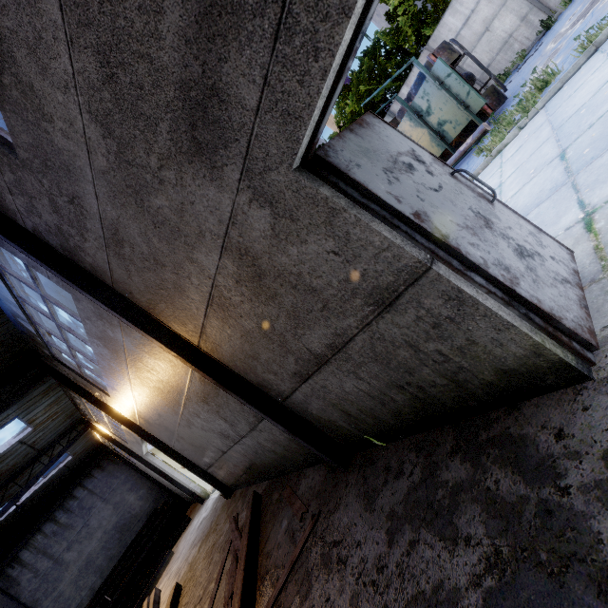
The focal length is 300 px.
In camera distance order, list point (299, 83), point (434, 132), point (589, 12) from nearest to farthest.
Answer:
point (299, 83)
point (589, 12)
point (434, 132)

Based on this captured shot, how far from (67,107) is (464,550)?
409 centimetres

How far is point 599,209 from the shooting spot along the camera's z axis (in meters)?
2.85

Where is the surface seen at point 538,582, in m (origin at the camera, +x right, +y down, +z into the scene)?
(1.13, 1.35, 1.47)

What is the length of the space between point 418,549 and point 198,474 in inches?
382

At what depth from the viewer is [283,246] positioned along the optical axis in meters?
2.22

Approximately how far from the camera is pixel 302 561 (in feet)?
11.6

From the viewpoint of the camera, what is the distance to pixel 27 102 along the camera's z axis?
7.94 feet

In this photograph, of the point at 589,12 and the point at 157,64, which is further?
the point at 589,12

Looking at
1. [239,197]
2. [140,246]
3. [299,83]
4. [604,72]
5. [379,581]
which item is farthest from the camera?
[604,72]

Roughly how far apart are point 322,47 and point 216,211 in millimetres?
1272

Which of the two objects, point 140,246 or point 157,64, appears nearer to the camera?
point 157,64

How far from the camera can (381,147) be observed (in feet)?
7.58

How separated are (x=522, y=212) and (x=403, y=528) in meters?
4.19

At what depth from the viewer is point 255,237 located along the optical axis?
229cm

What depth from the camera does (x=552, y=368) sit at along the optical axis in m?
1.90

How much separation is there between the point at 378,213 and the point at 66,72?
2319 mm

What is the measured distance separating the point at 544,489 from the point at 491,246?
149 cm

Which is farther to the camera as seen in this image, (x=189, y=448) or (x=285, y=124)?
(x=189, y=448)

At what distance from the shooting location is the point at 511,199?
190 inches

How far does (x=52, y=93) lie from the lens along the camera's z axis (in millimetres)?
2242

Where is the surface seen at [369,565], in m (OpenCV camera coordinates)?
(0.54, 2.19, 2.54)

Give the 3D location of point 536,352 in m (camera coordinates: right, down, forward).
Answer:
(1.44, 0.30, 1.88)
